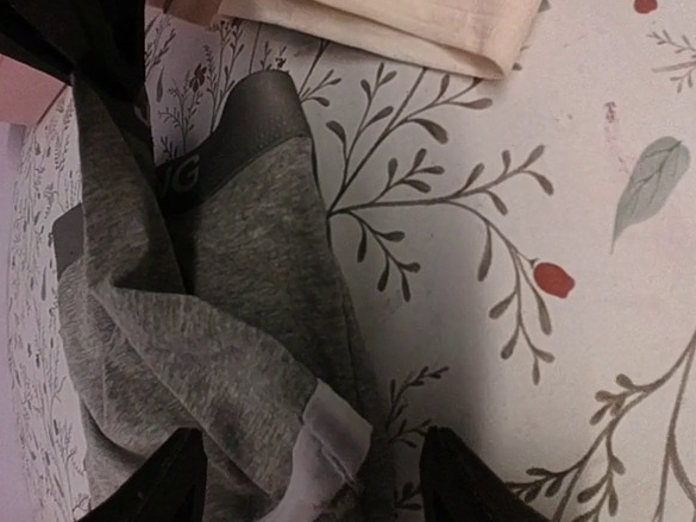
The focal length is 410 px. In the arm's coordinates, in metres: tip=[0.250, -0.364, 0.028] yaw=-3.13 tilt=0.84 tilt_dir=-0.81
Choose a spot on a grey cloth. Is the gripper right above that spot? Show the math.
Grey cloth: pixel (205, 306)
Going straight down, the gripper lands at: (325, 443)
Gap right in the image: about -0.036 m
Gap up in the image: about 0.036 m
Image right, in the arm's axes = (cos(yaw), sin(yaw)) = (cos(-3.13), sin(-3.13)) = (-1.000, -0.012)
Image up, in the arm's axes = (-sin(yaw), cos(yaw)) = (0.012, -1.000)
Move = gap right * image right + gap up * image up = -0.036 * (-1.000, -0.012) + 0.036 * (0.012, -1.000) = (0.036, -0.036) m
Goal = tip + move = (0.250, -0.364) + (0.036, -0.036) = (0.286, -0.400) m
Length of the move = sqrt(0.036^2 + (-0.036)^2) = 0.051 m
Lined up (within 0.02 m)? 0.051 >= 0.02, so no
